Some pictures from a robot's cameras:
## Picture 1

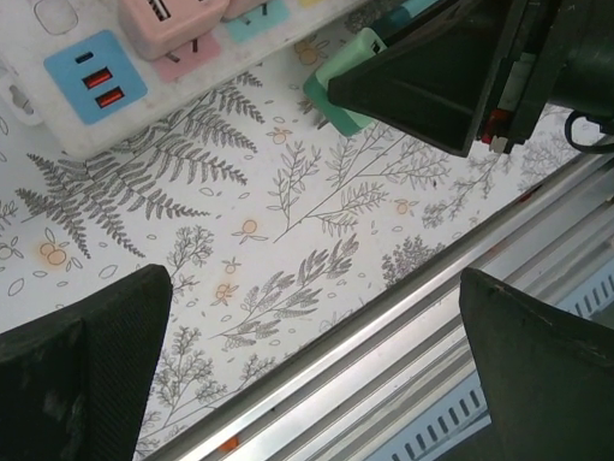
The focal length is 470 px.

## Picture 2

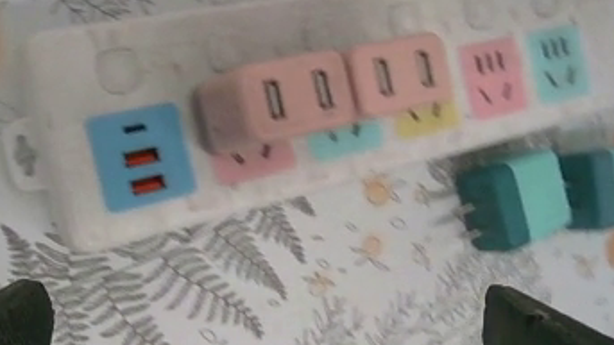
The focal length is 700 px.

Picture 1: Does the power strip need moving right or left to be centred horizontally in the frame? right
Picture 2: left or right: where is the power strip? right
